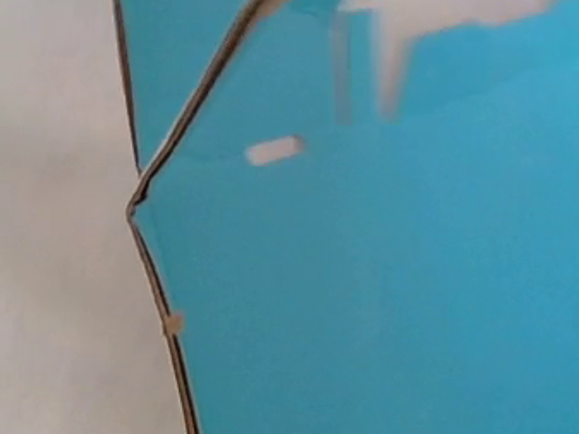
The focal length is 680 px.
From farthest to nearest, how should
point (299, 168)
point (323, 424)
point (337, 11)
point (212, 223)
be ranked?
point (337, 11)
point (299, 168)
point (212, 223)
point (323, 424)

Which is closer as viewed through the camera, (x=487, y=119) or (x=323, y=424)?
(x=323, y=424)

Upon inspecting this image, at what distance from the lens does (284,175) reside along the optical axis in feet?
0.965

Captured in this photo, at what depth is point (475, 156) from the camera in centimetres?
33.4

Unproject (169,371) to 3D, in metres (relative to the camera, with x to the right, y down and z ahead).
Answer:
(-0.045, 0.058, 0.247)

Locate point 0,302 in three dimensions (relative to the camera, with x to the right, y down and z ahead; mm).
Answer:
(-107, 31, 237)

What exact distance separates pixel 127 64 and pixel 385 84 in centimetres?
12.2

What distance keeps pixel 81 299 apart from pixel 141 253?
30mm

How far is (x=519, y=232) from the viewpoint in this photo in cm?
32.3

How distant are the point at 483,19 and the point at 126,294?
0.811ft

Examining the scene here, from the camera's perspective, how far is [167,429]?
237 millimetres

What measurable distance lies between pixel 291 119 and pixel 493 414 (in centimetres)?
15.2

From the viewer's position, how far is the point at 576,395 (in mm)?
297

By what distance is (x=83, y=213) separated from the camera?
0.865 feet

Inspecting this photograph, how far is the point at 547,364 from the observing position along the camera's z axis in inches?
11.74

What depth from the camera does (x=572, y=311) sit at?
1.033ft

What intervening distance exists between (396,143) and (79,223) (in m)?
0.148

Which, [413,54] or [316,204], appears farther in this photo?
[413,54]

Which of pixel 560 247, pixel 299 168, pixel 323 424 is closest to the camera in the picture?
pixel 323 424

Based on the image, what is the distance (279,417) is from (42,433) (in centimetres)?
8.7

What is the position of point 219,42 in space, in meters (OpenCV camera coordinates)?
(-0.033, -0.078, 0.312)

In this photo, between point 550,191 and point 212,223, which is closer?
point 212,223

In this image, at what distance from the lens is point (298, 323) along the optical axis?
0.267 metres
